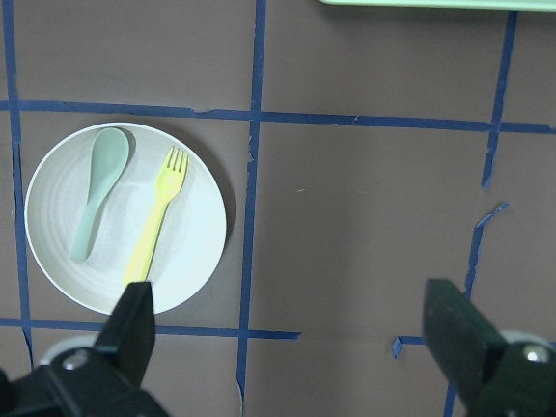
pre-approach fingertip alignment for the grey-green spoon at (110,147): left: 15.9 cm, up: 1.5 cm
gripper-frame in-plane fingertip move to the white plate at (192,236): left: 8.4 cm, down: 8.0 cm
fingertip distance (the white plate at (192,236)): 32.2 cm
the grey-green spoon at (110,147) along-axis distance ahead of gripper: 28.8 cm
